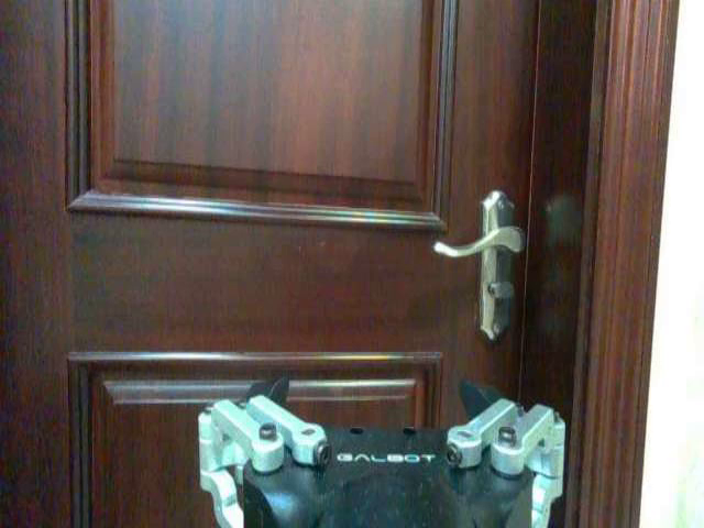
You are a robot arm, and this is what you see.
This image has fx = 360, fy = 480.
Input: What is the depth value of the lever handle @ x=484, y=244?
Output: 44.2 centimeters
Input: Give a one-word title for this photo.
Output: Door
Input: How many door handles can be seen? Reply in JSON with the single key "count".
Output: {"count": 1}
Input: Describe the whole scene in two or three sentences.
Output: A dark reddish-brown door with raised panels fills most of the view, with a shiny metal handle and plate on its right side. A matching frame and a strip of bright white wall are at the right edge. At the bottom is a black and silver robot gripper marked "GALBOT".
